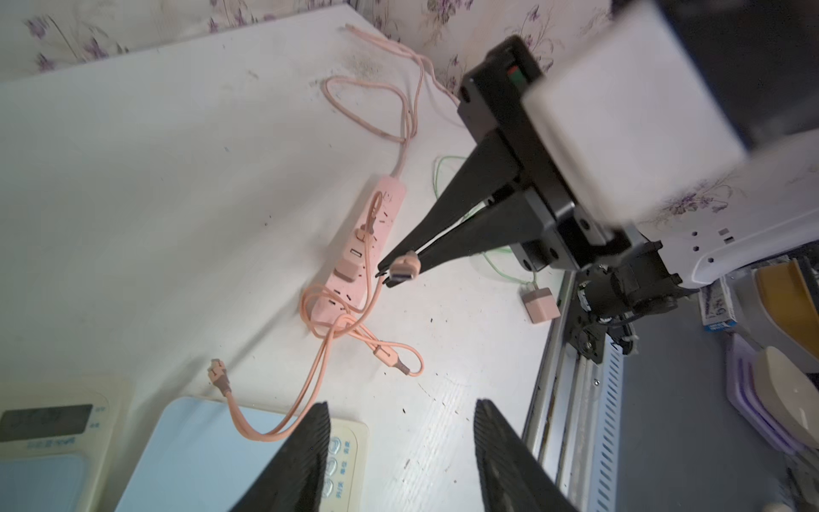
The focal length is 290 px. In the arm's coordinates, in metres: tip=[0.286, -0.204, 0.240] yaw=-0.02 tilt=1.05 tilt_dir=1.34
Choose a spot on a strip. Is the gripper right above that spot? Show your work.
Strip: pixel (389, 195)
Going straight down, the gripper lands at: (324, 431)
Offset right in the picture ≈ 0.050 m
Offset up in the picture ≈ 0.274 m
Picture right, in the arm's axes = (cos(yaw), sin(yaw)) = (cos(-0.02), sin(-0.02)) = (1.000, -0.020)
Picture up, in the arm's axes = (-sin(yaw), cos(yaw)) = (0.020, 1.000)
Move = offset right × picture right + offset up × picture up = 0.050 × (1.000, -0.020) + 0.274 × (0.020, 1.000) = (0.055, 0.273) m
Goal = tip + move = (0.286, -0.204) + (0.055, 0.273) = (0.341, 0.069) m
Length of the move = √(0.055² + 0.273²) = 0.278 m
Lined up (within 0.02 m)? 0.278 ≥ 0.02, so no
